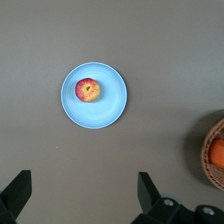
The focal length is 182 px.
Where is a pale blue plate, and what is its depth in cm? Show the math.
Pixel: (106, 112)
Edges: (60, 95), (127, 95)
Apparent size = 127 - 60 = 67 px
Actual size ≈ 20.0 cm
Distance from the camera = focal length × actual size / apparent size = 182 × 20.0 / 67 = 54.3 cm
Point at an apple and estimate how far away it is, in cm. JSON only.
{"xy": [87, 90], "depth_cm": 50.5}
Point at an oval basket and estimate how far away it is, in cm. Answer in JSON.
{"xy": [216, 172], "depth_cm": 52.2}
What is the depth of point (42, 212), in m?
0.636
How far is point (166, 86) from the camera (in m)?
0.541
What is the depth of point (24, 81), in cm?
58.6
